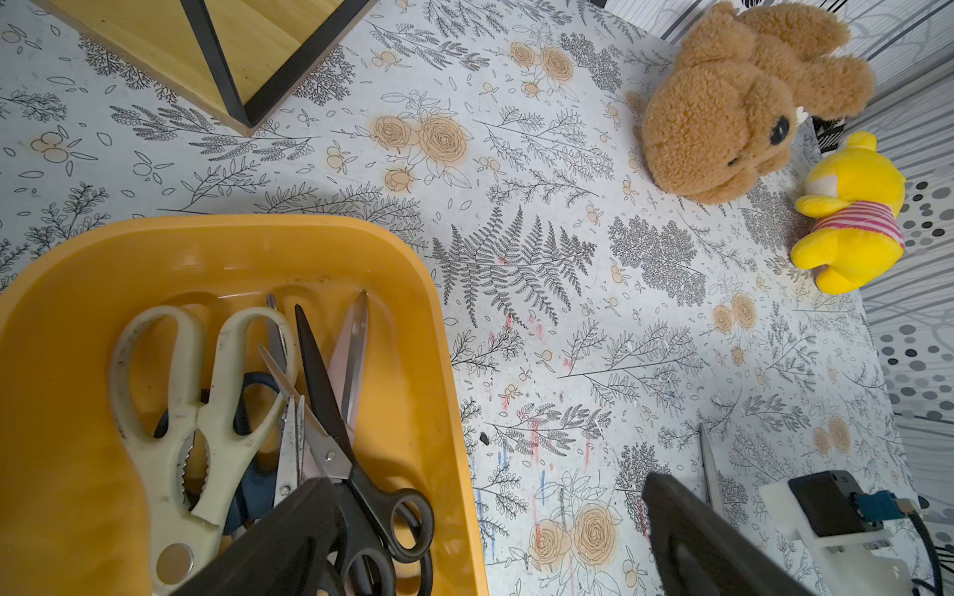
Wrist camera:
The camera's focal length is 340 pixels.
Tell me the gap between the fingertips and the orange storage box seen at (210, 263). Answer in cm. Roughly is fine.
17cm.
